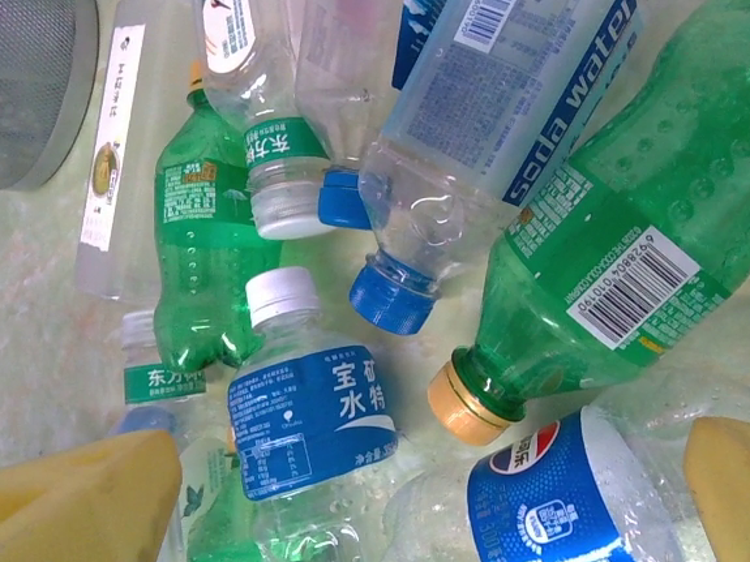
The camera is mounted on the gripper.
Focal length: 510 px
the white cap at 277,292 physical width: 2 cm
closer: the white cap at 277,292 or the green bottle at 656,221: the green bottle
the white cap at 277,292 real-world length: 3 cm
camera range to the white barcode label at 654,269: 13 cm
the white barcode label at 654,269 maximum length: 3 cm
